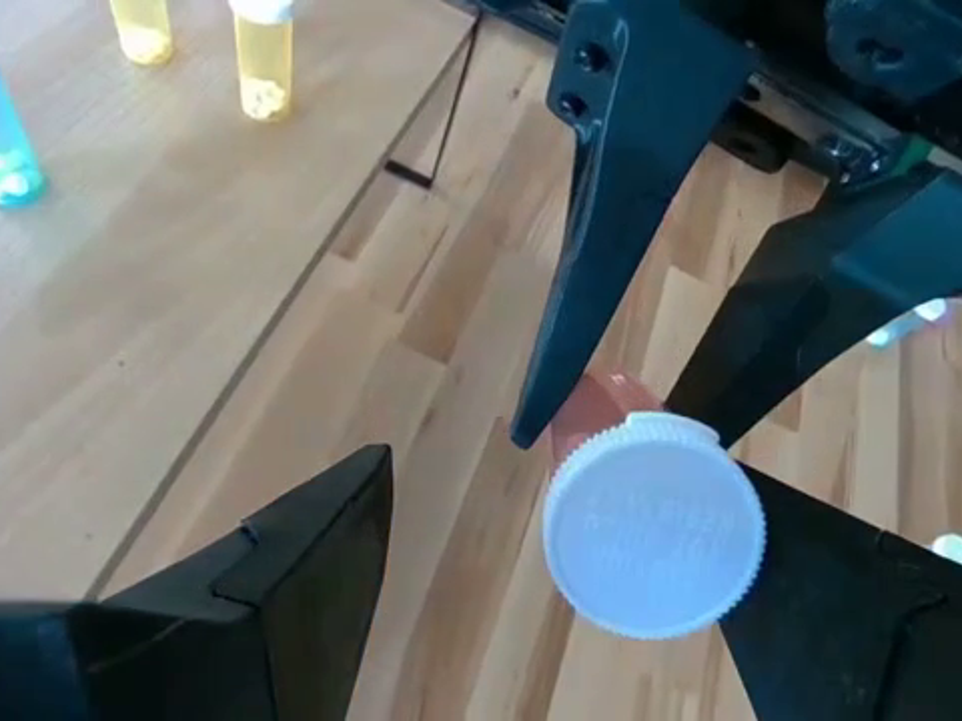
[request] Considering only the white cap at 654,511 and the pale yellow bottle at 261,91, is the pale yellow bottle at 261,91 in the background or the foreground?
[reply] The background
[request] Suppose the pale yellow bottle at 261,91 gets flicked horizontally so it crosses the whole picture before leaving. Does it go right or left?
[reply] Right
[request] If this photo were rotated a full 360 degrees, would the pale yellow bottle at 261,91 end up to the left or right of the white cap at 654,511?
[reply] Left
